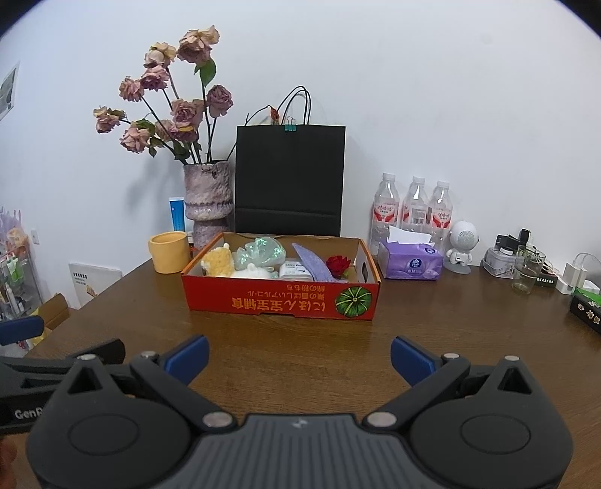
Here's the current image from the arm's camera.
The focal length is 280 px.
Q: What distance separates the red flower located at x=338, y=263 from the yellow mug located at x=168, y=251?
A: About 14.9 inches.
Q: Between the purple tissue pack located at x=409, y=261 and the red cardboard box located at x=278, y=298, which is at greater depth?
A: The purple tissue pack.
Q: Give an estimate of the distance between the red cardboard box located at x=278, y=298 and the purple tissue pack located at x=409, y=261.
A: About 12.3 inches.
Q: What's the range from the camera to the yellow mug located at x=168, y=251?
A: About 22.9 inches.
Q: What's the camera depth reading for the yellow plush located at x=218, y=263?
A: About 18.4 inches.
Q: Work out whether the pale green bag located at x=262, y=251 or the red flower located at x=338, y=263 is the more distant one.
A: The red flower.
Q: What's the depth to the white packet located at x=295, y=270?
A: About 20.8 inches.
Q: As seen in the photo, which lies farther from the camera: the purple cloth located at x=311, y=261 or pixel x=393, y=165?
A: Pixel x=393, y=165.
